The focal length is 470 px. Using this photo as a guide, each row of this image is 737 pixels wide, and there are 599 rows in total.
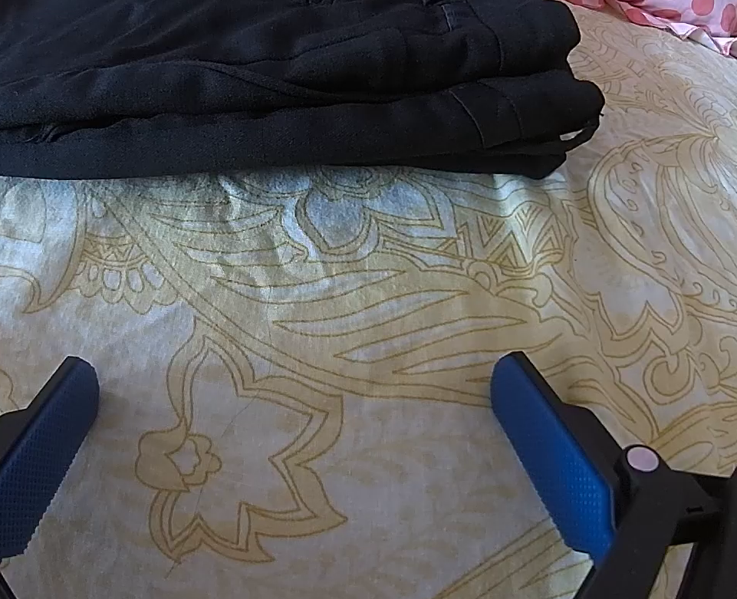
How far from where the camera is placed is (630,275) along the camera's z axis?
0.142 meters

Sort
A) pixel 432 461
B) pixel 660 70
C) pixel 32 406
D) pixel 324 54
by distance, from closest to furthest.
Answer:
pixel 32 406 → pixel 432 461 → pixel 324 54 → pixel 660 70

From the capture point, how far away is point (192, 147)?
0.429ft

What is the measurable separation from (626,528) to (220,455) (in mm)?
85

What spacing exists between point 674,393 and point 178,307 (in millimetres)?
147

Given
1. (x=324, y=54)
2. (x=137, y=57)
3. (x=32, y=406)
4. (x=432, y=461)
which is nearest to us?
(x=32, y=406)

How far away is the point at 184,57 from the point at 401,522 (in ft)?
0.553

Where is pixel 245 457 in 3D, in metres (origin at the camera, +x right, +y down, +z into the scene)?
(-0.027, 0.037, 0.102)

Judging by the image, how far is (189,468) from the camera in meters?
0.098

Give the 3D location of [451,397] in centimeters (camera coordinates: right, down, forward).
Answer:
(2.1, 2.5, 11.6)

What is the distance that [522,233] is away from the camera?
0.147 metres

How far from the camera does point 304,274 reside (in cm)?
13.1

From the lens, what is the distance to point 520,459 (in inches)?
3.91

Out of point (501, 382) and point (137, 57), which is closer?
point (501, 382)

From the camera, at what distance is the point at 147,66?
0.128m

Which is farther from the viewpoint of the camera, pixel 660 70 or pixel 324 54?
pixel 660 70

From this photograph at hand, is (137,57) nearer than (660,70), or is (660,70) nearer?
(137,57)

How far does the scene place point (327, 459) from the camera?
0.104m

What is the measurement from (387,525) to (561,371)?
6.1 centimetres

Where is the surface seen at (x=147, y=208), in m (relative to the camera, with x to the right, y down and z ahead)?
(-0.070, -0.028, 0.138)

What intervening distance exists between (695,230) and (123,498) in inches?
8.39

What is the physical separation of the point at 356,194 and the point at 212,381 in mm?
76

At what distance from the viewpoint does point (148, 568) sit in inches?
3.30
